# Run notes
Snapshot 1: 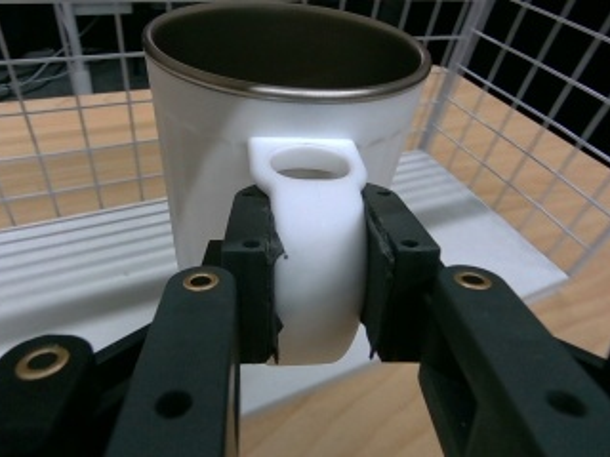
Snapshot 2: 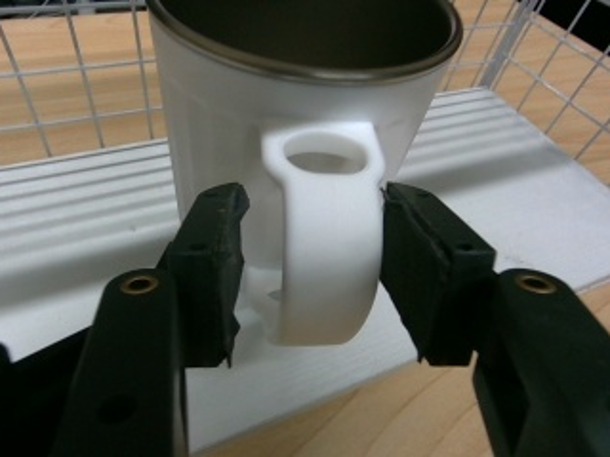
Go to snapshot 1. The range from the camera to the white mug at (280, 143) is 0.099 meters.
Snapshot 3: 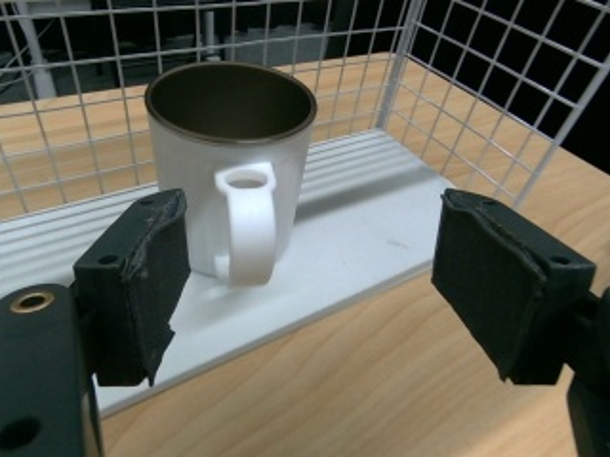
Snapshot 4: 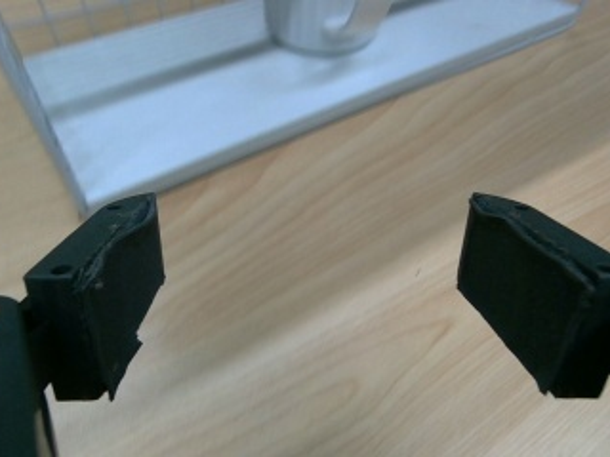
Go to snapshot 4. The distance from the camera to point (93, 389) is 0.073 meters.
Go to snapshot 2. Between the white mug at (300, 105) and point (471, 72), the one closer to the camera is the white mug at (300, 105).
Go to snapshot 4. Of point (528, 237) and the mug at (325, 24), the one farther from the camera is the mug at (325, 24).
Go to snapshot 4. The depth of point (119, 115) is 0.232 meters.
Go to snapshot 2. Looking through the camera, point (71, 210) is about 0.180 meters away.
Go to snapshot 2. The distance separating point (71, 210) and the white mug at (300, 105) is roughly 0.137 meters.
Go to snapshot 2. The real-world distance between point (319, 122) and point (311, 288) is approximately 0.039 meters.
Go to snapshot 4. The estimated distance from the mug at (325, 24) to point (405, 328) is 0.193 meters.
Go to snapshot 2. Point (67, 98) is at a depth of 0.246 meters.
